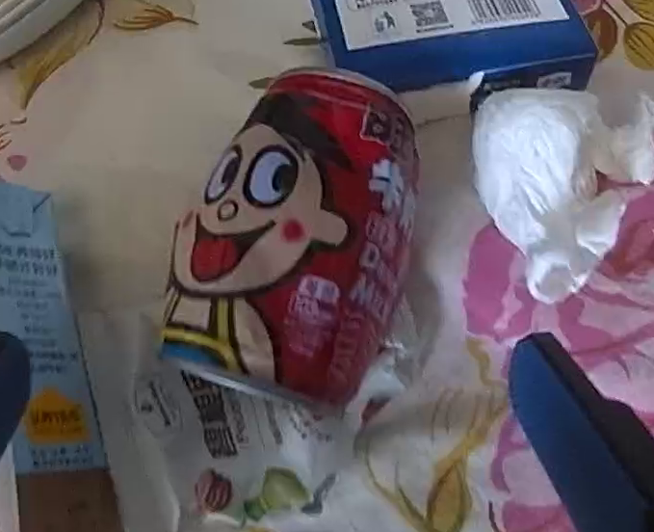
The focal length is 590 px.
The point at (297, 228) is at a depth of fourteen centimetres.
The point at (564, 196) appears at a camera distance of fifteen centimetres.
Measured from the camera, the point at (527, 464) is sixteen centimetres away.
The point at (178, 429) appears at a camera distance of sixteen centimetres.
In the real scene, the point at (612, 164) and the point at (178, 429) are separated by fifteen centimetres, point to point.
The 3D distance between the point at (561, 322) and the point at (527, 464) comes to four centimetres.
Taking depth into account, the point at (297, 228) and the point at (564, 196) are seven centimetres apart.
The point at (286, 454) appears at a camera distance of sixteen centimetres.
